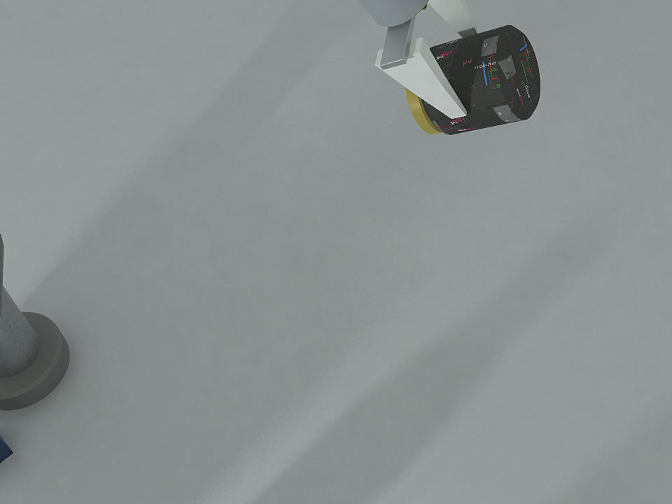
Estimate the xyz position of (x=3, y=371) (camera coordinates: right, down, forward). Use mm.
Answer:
(-366, 131, 856)

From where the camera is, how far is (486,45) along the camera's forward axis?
680 millimetres

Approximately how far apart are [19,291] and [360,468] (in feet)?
1.607

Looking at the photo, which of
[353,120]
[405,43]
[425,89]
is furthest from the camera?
[353,120]

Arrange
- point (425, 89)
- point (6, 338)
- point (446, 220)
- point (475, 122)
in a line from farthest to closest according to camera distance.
point (446, 220) > point (6, 338) > point (475, 122) > point (425, 89)

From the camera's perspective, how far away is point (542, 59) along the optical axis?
1197 millimetres

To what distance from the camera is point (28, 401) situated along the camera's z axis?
0.872 metres

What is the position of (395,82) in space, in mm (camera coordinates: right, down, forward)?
(91, -257, 1184)

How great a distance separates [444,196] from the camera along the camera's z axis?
1.039 m

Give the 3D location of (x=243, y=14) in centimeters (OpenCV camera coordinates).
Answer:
(-15.6, -40.1, 131.1)

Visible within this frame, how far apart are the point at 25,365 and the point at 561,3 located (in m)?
0.987

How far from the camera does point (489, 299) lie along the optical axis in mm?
935

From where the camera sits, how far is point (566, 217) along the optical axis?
1.006 meters

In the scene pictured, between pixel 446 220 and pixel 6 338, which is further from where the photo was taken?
pixel 446 220

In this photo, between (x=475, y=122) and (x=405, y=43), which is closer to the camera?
(x=405, y=43)

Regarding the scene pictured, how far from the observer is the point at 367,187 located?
1057 millimetres

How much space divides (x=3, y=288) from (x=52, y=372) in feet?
0.381

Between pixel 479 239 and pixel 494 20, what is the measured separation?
45.6 centimetres

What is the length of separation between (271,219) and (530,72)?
0.432 meters

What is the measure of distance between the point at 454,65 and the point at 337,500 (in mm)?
446

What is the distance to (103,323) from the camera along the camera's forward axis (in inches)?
37.23

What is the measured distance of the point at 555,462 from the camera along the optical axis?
0.809 meters

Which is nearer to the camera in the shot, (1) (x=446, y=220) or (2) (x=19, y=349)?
(2) (x=19, y=349)
